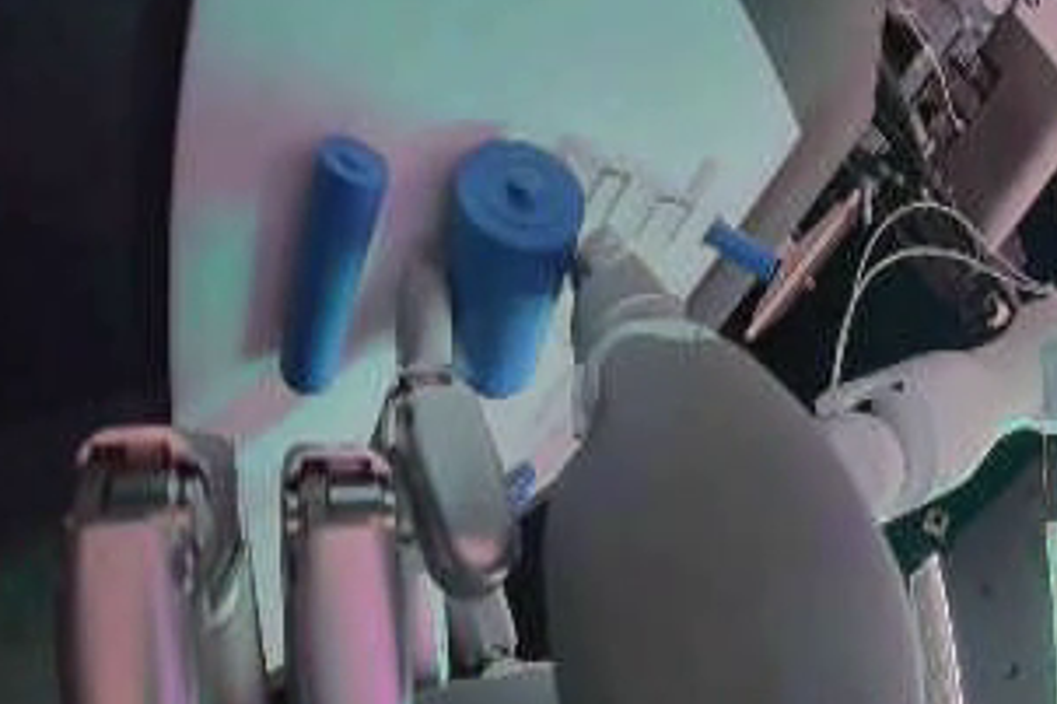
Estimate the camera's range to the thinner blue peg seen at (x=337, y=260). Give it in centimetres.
Looks like 8.7 centimetres.
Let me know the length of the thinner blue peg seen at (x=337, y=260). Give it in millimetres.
About 49 millimetres, I think.
